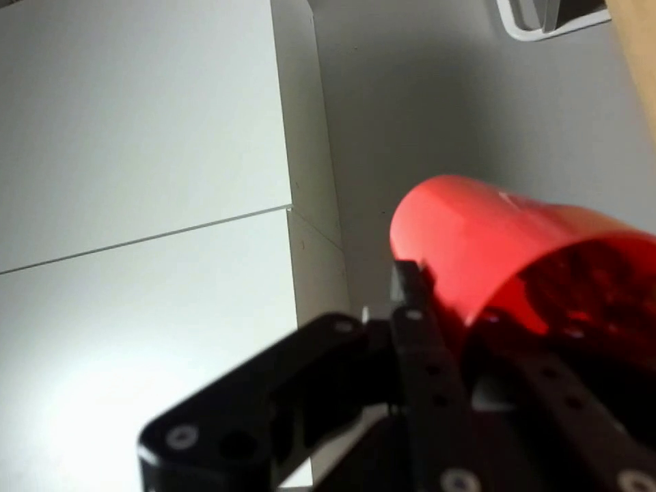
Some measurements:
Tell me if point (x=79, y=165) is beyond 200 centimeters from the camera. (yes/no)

No

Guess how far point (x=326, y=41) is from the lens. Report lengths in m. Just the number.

1.347

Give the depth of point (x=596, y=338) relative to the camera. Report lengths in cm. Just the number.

11.7

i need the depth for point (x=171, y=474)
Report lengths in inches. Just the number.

3.1

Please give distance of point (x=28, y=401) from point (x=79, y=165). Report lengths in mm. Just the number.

503

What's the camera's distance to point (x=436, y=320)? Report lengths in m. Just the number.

0.128

